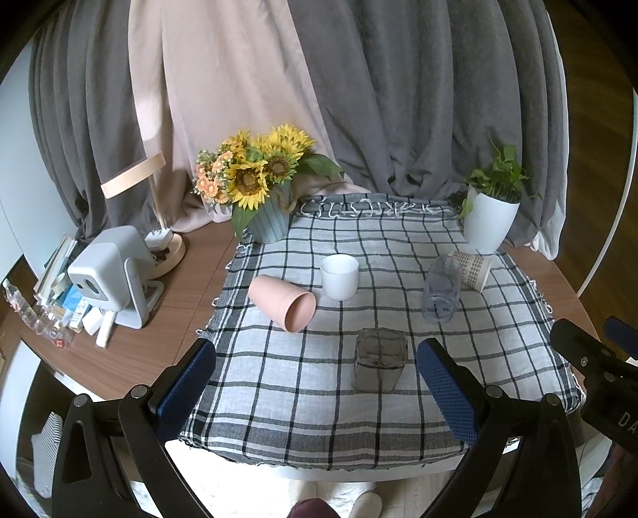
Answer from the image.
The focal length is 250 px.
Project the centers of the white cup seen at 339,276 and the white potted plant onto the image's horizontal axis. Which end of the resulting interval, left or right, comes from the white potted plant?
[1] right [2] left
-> [1]
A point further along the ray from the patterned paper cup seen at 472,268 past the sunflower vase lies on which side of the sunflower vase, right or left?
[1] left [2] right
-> [1]
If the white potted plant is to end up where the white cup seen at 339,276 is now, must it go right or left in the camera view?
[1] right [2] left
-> [2]
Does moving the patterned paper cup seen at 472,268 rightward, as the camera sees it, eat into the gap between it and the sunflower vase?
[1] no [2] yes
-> [1]
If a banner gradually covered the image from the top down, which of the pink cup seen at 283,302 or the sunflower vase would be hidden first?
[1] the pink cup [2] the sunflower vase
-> [2]
